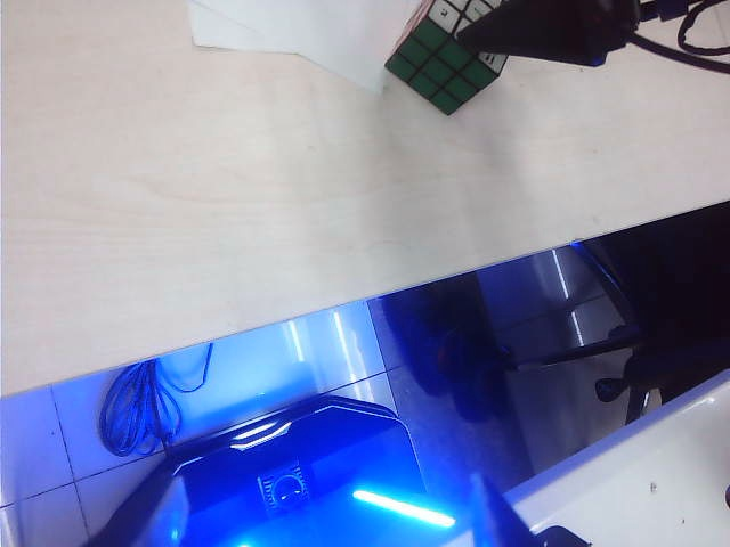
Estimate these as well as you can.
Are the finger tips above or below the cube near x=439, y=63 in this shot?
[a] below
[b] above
a
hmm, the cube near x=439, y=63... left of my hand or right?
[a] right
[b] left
a
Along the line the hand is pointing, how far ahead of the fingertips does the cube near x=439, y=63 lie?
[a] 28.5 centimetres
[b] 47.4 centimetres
a
